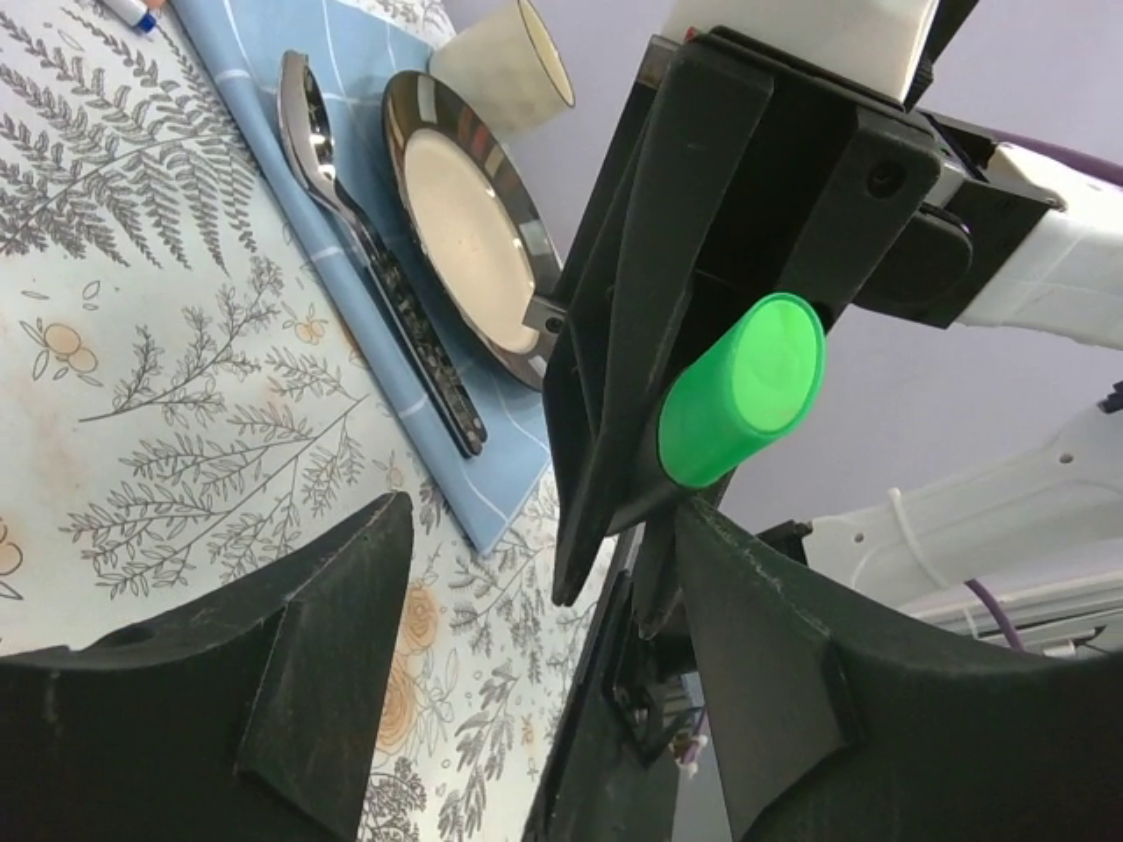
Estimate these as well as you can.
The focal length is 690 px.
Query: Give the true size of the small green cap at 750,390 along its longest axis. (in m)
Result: Approximately 0.038 m
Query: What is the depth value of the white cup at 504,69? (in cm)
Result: Approximately 49.2 cm
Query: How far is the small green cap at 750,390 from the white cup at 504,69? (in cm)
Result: Approximately 46.7 cm
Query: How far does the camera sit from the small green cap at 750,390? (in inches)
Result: Approximately 4.1 in
